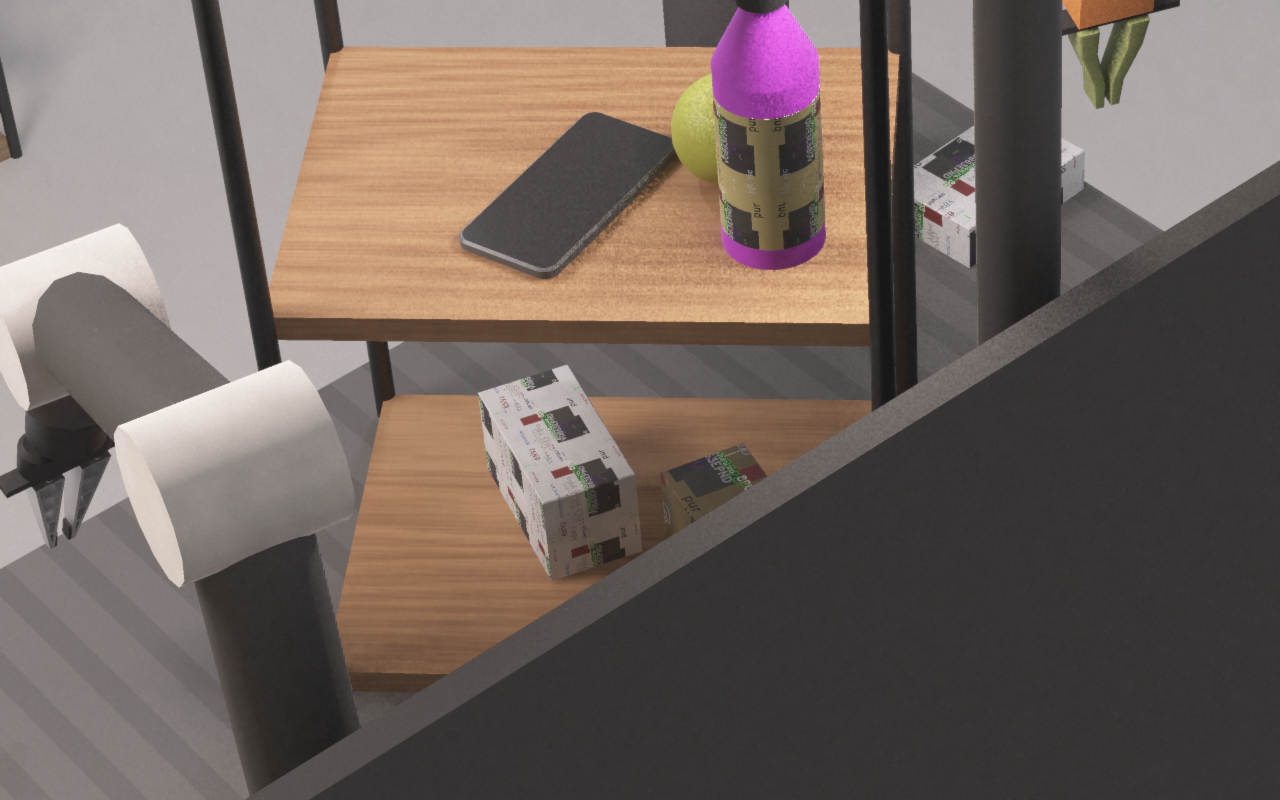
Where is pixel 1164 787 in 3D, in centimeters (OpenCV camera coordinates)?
(31.4, 23.2, 214.5)

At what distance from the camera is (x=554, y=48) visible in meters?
2.291

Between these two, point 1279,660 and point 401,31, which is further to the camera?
point 401,31

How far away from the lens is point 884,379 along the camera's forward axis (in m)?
2.088

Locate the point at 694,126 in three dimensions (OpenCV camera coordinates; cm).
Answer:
(3.2, -16.3, 213.6)

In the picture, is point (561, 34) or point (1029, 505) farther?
point (561, 34)

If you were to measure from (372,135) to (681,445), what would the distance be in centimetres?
34.9

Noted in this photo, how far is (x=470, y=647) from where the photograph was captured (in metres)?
2.316

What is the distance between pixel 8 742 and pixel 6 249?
188.7 cm

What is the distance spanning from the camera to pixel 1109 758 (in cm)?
208.3

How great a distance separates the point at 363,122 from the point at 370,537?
1.008ft

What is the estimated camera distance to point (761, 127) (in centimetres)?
204.2

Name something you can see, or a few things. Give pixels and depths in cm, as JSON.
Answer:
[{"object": "phone", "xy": [568, 195], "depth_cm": 216.4}]

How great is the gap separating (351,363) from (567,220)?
71.17 inches

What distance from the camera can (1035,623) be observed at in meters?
1.955

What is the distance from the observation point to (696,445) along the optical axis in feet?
8.027

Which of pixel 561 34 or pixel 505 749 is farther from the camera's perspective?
pixel 561 34

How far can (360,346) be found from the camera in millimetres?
3952
